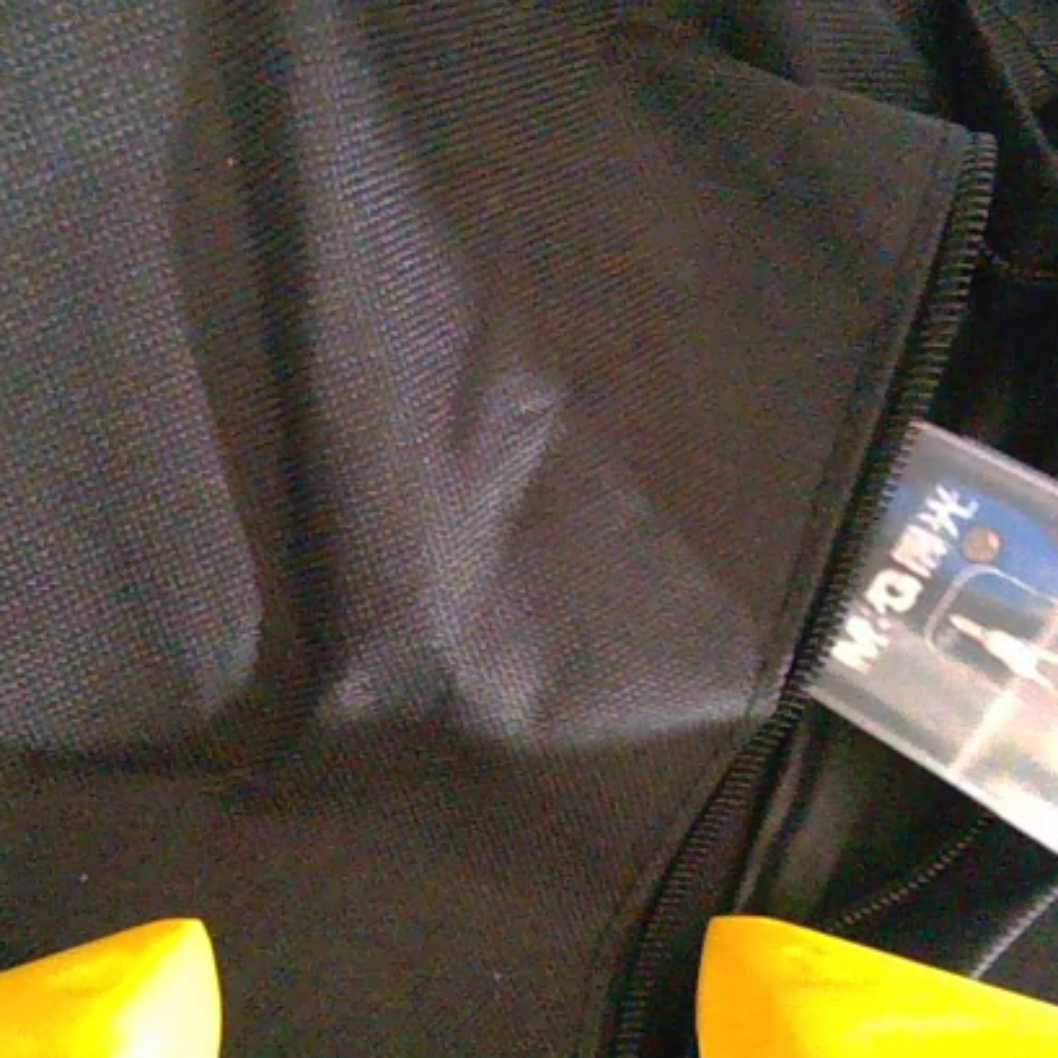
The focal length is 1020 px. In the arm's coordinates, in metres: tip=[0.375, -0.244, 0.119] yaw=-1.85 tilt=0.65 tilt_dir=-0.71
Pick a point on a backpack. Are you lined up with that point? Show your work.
Backpack: pixel (259, 459)
Where the gripper would land if lowered straight down: (365, 891)
Gap right in the picture: about -0.016 m
Gap up in the picture: about 0.053 m
Picture right, in the arm's axes = (cos(yaw), sin(yaw)) = (cos(-1.85), sin(-1.85)) = (-0.276, -0.961)
Picture up, in the arm's axes = (-sin(yaw), cos(yaw)) = (0.961, -0.276)
Move = gap right * picture right + gap up * picture up = -0.016 * (-0.276, -0.961) + 0.053 * (0.961, -0.276) = (0.055, 0.001) m
New position = tip + move = (0.375, -0.244) + (0.055, 0.001) = (0.430, -0.243) m
Length of the move = sqrt(0.055^2 + 0.001^2) = 0.055 m
Lined up (within 0.02 m)? 0.055 >= 0.02, so no
